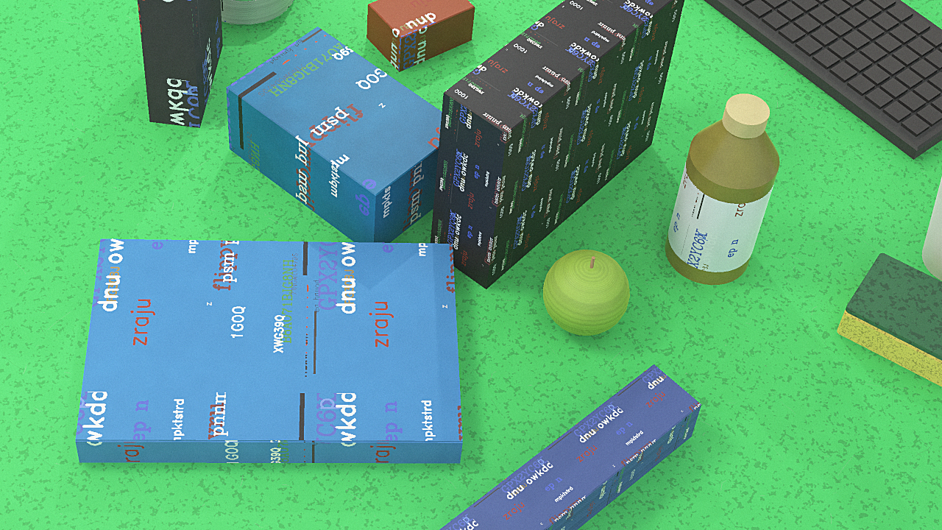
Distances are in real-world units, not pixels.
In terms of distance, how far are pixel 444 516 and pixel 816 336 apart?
12.31 inches

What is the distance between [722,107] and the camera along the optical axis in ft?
4.414

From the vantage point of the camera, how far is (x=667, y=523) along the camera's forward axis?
42.98 inches

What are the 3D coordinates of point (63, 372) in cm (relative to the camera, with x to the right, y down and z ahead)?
(-27.6, 7.3, 113.2)

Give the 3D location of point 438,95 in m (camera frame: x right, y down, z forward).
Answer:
(-0.026, -0.135, 1.330)

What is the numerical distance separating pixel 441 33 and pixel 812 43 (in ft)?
1.013

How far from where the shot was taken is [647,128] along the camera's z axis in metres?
1.285

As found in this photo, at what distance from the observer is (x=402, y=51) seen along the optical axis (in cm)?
132.7

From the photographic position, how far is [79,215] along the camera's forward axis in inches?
48.10

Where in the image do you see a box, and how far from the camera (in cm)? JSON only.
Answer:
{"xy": [418, 29], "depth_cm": 132.2}

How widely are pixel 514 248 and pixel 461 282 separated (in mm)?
46

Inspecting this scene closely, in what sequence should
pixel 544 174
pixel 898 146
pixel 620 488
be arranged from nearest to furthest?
pixel 620 488, pixel 544 174, pixel 898 146

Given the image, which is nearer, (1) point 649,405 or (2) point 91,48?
(1) point 649,405

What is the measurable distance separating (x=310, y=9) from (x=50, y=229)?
30.7 centimetres

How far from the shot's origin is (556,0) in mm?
1414

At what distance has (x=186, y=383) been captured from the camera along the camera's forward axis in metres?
1.102

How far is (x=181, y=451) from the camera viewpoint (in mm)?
1083

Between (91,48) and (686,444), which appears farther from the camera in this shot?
(91,48)
